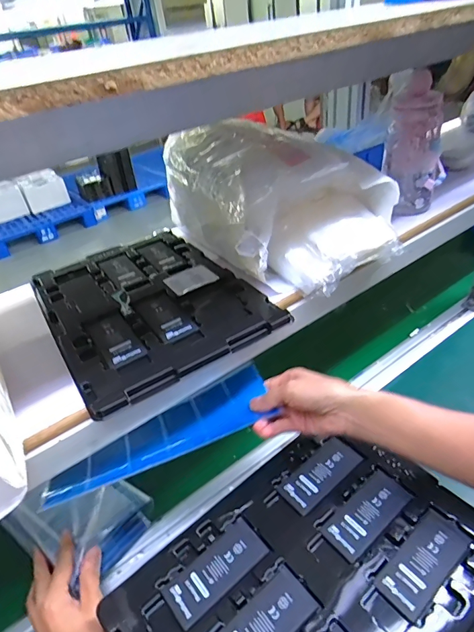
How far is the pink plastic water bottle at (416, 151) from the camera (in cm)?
60.8
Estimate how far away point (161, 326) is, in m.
0.529
